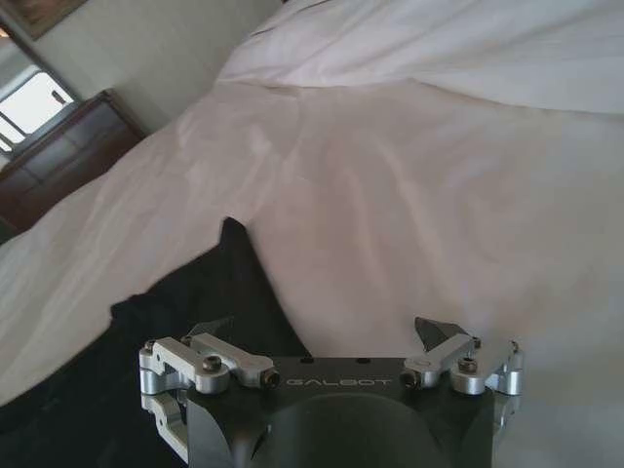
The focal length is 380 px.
Operator: What distance is there between the point at (429,189) and the point at (413,191), in metres?
Robot: 0.012 m
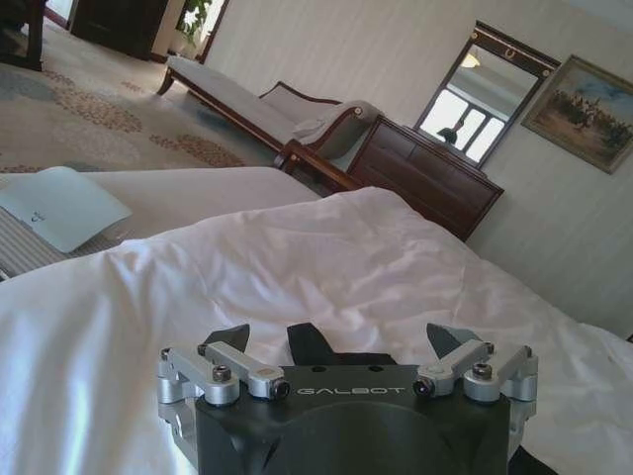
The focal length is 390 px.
Operator: What distance is there between the point at (160,255) and the point at (235,33)?
(A) 2.072 m
(B) 1.044 m
(C) 4.113 m
Robot: C
